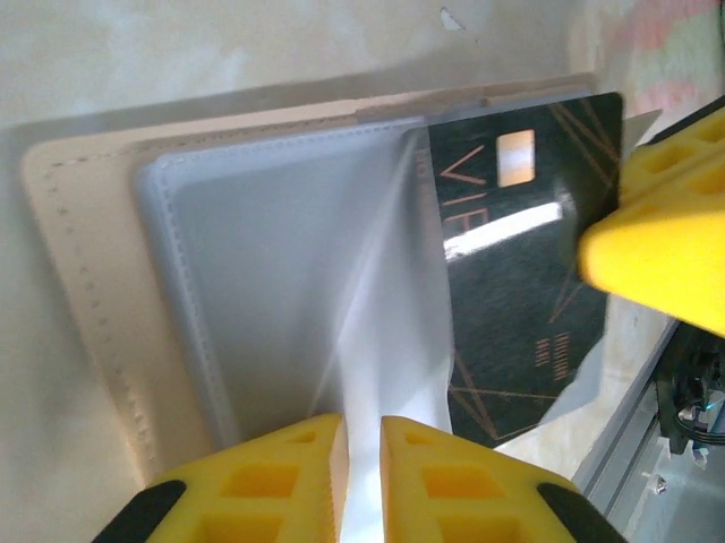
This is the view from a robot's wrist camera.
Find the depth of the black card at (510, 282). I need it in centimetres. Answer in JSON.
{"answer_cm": 10.6}
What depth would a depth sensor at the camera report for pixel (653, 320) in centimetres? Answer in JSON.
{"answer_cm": 27.2}
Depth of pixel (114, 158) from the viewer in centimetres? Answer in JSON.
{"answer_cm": 7.5}
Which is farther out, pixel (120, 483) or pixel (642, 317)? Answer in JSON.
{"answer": "pixel (642, 317)"}
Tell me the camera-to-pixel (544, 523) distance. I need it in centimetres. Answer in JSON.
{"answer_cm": 5.5}
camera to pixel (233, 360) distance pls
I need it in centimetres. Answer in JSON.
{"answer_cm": 8.5}
